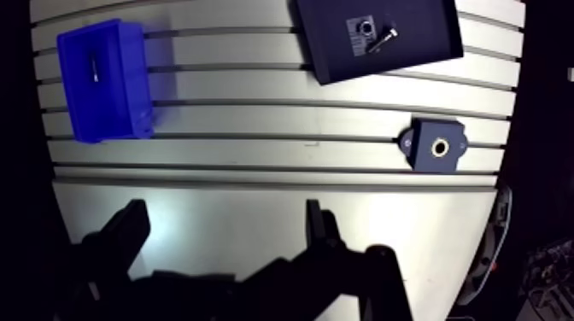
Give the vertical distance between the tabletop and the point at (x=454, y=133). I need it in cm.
2.1 cm.
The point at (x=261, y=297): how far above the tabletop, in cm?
37.5 cm.
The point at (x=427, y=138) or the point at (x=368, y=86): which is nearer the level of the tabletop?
The point at (x=368, y=86).
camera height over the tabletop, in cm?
44.3 cm.
